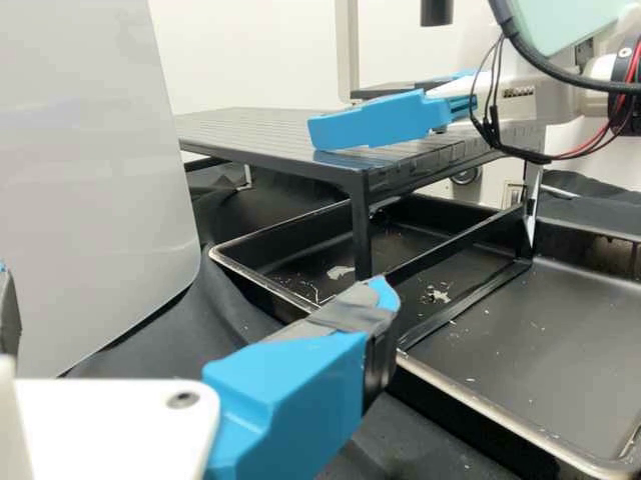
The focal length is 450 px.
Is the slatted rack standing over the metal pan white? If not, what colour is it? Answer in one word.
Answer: Black
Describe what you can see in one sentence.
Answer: Blue-tipped robot grippers are near a black slatted rack and dark, shallow metal pans with bits of pale debris in them, with black cloth underneath and a pale wall behind.
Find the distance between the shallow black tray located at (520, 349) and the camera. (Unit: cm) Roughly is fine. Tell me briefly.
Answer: Close to 33 cm.
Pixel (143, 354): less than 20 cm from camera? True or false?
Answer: False.
